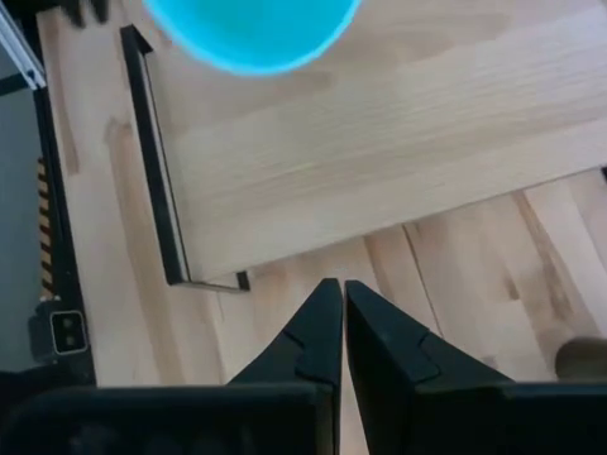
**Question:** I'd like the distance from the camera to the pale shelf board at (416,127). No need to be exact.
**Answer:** Somewhere near 30 centimeters.

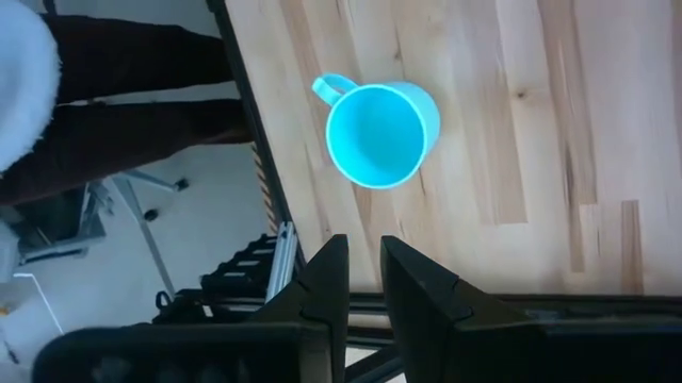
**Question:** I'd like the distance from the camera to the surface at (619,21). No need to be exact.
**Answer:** Somewhere near 26 centimeters.

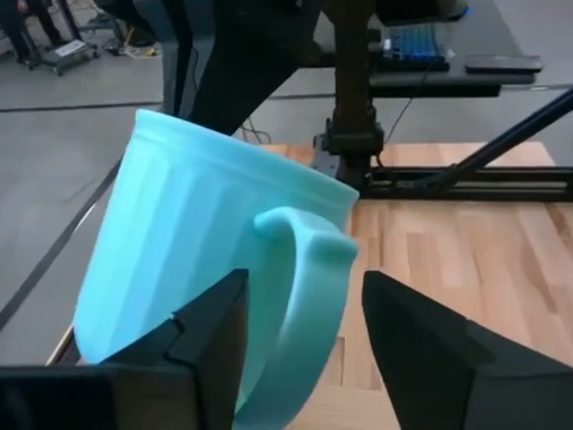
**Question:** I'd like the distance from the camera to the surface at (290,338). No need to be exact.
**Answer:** Somewhere near 9 centimeters.

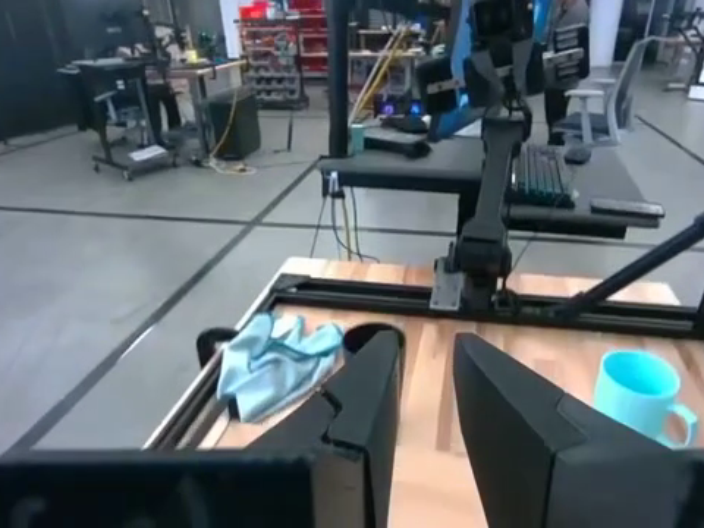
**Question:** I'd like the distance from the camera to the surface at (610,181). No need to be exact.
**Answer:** Somewhere near 104 centimeters.

